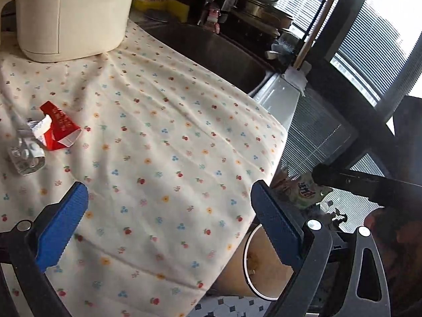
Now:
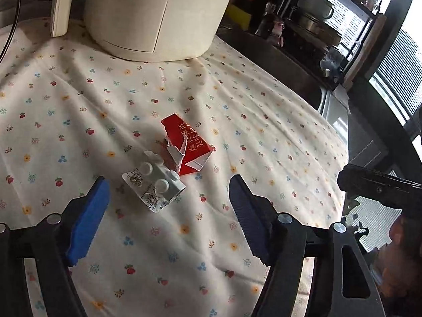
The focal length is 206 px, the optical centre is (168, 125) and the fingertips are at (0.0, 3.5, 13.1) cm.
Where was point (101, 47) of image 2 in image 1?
[23, 54]
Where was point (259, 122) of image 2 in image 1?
[153, 105]
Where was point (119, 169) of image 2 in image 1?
[9, 145]
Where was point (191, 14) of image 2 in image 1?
[90, 16]
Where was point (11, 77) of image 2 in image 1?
out of view
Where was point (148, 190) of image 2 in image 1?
[22, 159]
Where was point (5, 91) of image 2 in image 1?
out of view
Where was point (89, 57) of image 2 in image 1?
[12, 64]
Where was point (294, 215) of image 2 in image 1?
[170, 195]
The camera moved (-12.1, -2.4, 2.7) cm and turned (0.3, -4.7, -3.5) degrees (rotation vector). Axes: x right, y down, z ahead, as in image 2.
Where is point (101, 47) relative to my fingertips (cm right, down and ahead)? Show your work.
In image 1: (23, 54)
Lens distortion: too large to triangulate
Estimated depth ≈ 26.5 cm
Right of the camera ≈ -9.4 cm
Down from the camera ≈ -11.0 cm
Offset = (right, down, depth) - fingertips = (-9.4, -11.0, 26.5) - (0.0, 3.5, 13.1) = (-9.4, -14.5, 13.4) cm
Between the fingers? no
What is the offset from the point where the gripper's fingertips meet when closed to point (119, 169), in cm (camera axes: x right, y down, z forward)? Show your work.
In image 1: (9, 145)
Lens distortion: too large to triangulate
Estimated depth ≈ 16.7 cm
Right of the camera ≈ -4.1 cm
Down from the camera ≈ 3.7 cm
Offset = (right, down, depth) - fingertips = (-4.1, 3.7, 16.7) - (0.0, 3.5, 13.1) = (-4.1, 0.2, 3.6) cm
Between the fingers? no
